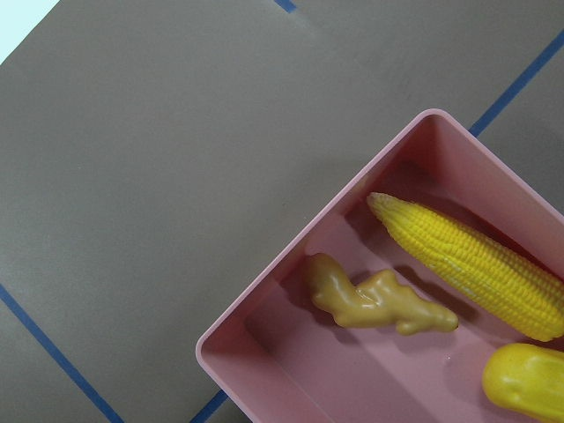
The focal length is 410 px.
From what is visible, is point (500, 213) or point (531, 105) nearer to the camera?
point (500, 213)

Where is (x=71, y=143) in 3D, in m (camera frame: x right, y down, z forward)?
(-0.212, -0.071, 0.413)

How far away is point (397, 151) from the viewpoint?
30.7 cm

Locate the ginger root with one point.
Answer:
(379, 305)

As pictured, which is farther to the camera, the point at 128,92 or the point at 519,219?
the point at 128,92

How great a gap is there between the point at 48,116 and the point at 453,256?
408 mm

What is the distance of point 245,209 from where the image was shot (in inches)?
15.33

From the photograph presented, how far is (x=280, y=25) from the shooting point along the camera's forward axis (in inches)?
15.74

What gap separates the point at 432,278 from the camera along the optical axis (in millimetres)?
360

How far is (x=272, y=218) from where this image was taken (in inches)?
15.19

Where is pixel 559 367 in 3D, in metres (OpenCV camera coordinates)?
(0.208, 0.116, 0.306)

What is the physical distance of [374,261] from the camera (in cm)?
36.8

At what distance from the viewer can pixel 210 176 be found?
1.297 feet

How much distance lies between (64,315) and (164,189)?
0.157 metres

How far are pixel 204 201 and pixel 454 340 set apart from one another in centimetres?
25.7

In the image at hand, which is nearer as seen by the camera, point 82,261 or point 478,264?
point 478,264

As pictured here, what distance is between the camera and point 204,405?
37.9 cm

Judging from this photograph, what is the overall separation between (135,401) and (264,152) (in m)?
0.266

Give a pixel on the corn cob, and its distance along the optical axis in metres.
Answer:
[471,265], 0.320 metres
